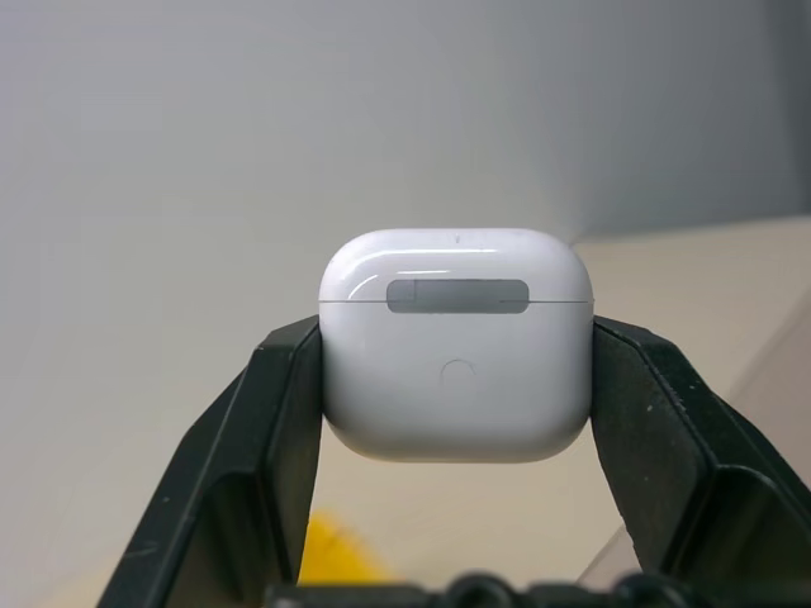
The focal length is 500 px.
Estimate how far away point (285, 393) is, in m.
0.069
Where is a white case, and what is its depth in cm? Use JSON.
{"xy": [458, 329], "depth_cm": 8.6}
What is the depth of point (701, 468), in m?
0.060
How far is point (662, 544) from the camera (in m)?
0.066
